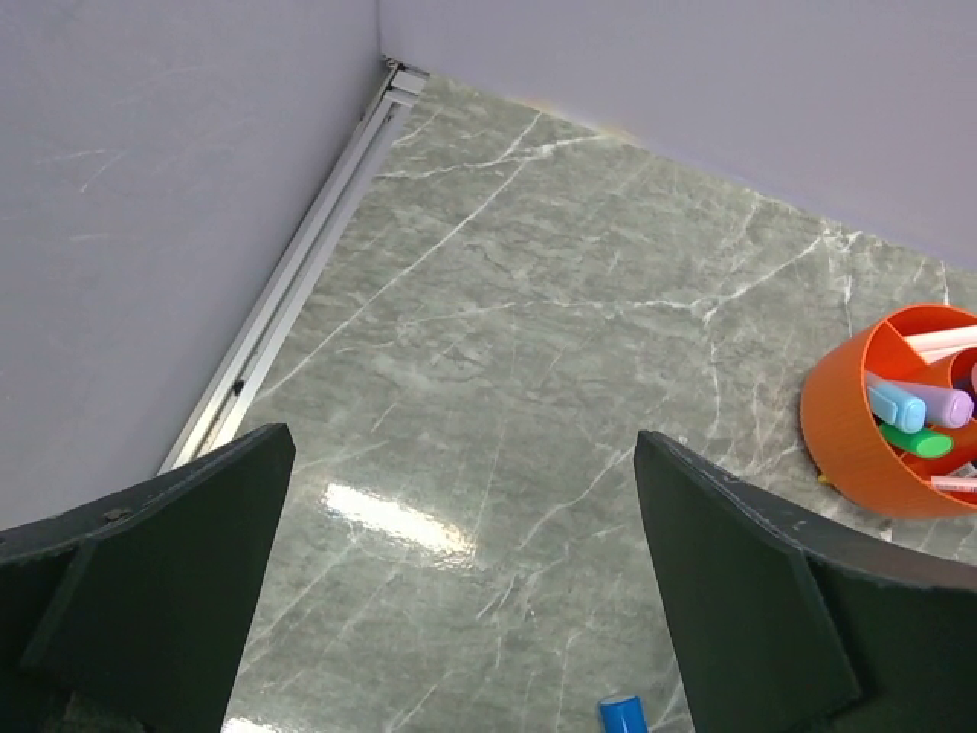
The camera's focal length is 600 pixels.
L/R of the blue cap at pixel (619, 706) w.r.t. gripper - right
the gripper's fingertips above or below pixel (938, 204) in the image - below
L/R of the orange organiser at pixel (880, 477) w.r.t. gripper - right
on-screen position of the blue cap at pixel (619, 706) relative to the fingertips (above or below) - below
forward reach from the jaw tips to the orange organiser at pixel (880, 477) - 12.6 centimeters
